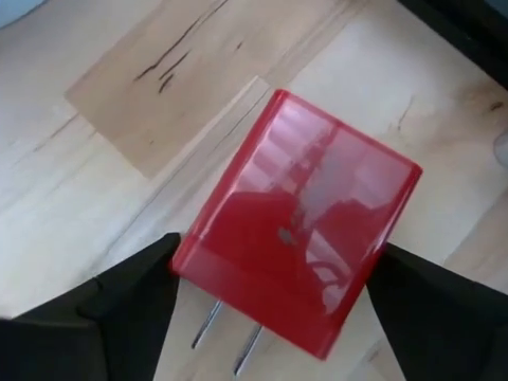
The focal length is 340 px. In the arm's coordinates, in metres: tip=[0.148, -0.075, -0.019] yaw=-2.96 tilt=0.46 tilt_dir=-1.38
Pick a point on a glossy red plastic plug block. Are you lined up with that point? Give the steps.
Glossy red plastic plug block: pixel (298, 212)
Spot straight below the gripper: (273, 250)
Gap right in the image ≈ 0.004 m
Gap up in the image ≈ 0.011 m
Image right, in the arm's axes = (cos(yaw), sin(yaw)) = (cos(-2.96), sin(-2.96)) = (-0.984, -0.181)
Image up, in the arm's axes = (-sin(yaw), cos(yaw)) = (0.181, -0.984)
Move = gap right × image right + gap up × image up = 0.004 × (-0.984, -0.181) + 0.011 × (0.181, -0.984) = (-0.002, -0.012) m
New position = tip + move = (0.148, -0.075) + (-0.002, -0.012) = (0.146, -0.087) m
Length of the move = √((-0.002)² + (-0.012)²) = 0.012 m
Lined up (within 0.02 m)? 0.012 < 0.02, so yes
